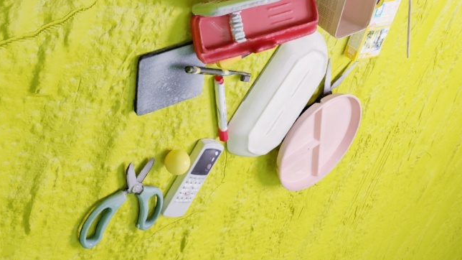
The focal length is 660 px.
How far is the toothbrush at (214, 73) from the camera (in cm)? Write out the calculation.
Opposite edges: (184, 67), (250, 78)
Real size across the line of sight ≈ 10.1 cm
Apparent size = √((250 − 184)² + (78 − 67)²) = 67 px
Distance from the camera = focal length × real size / apparent size = 660 × 10.1 / 67 = 99.5 cm
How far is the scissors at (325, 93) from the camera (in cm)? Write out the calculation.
Opposite edges: (304, 110), (359, 110)
Real size across the line of sight ≈ 10.9 cm
Apparent size = 359 − 304 = 55 px
Distance from the camera = focal length × real size / apparent size = 660 × 10.9 / 55 = 130.8 cm
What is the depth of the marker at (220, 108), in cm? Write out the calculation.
Opposite edges: (218, 75), (223, 141)
Real size across the line of sight ≈ 10.8 cm
Apparent size = √((223 − 218)² + (141 − 75)²) = 66 px
Distance from the camera = focal length × real size / apparent size = 660 × 10.8 / 66 = 108.0 cm
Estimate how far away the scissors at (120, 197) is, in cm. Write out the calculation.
Opposite edges: (154, 159), (82, 247)
Real size across the line of sight ≈ 17.8 cm
Apparent size = √((154 − 82)² + (247 − 159)²) = 114 px
Distance from the camera = focal length × real size / apparent size = 660 × 17.8 / 114 = 103.1 cm
